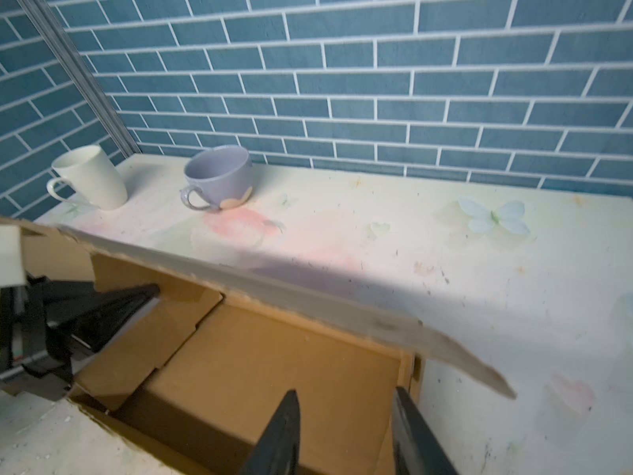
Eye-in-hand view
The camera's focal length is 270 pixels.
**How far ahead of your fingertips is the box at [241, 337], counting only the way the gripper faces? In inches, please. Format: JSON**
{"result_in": 7.6}

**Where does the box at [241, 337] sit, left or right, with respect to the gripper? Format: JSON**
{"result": "left"}

